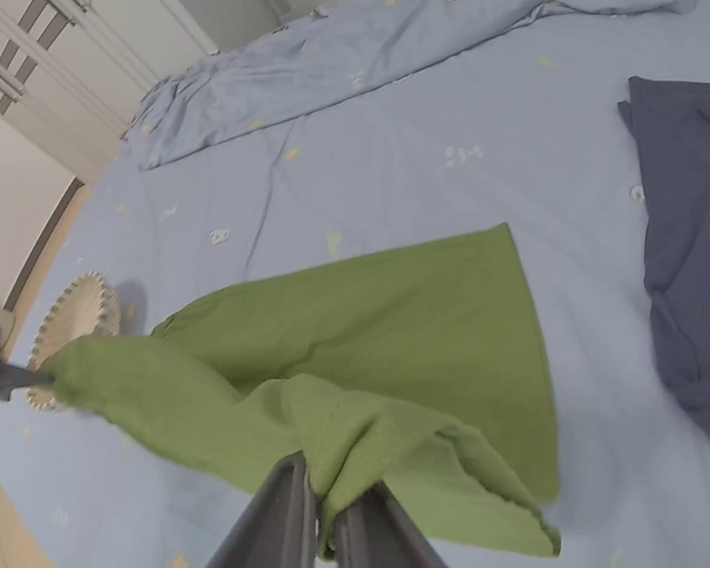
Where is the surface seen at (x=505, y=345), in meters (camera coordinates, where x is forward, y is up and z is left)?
(0.315, -0.055, -0.137)

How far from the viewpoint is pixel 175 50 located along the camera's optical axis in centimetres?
111.4

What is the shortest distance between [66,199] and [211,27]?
9.969ft

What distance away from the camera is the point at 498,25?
52.4cm

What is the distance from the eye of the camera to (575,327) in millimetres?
302

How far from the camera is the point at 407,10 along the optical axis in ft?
1.91

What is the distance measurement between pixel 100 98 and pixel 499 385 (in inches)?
76.34

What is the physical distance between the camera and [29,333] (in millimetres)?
794

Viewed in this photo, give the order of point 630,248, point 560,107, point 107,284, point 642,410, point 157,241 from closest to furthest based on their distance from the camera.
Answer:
point 642,410
point 630,248
point 560,107
point 107,284
point 157,241

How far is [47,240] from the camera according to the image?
2.79 meters

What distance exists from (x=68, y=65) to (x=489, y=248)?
185.2cm

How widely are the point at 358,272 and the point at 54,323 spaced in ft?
2.24

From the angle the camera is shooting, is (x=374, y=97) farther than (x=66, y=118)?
No

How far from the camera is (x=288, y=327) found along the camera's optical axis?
41.7 centimetres

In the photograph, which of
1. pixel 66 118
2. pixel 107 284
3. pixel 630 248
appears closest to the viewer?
pixel 630 248

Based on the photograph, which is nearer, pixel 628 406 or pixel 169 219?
pixel 628 406

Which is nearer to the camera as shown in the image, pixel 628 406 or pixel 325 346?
pixel 628 406

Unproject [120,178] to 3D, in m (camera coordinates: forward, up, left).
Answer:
(1.005, 0.345, 0.759)

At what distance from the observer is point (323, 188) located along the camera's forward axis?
1.742 feet

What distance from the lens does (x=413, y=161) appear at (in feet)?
1.57

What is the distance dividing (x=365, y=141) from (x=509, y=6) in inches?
14.14

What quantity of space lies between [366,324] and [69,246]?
1.11 metres

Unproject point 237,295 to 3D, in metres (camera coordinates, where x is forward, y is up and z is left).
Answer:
(0.494, -0.017, 0.166)
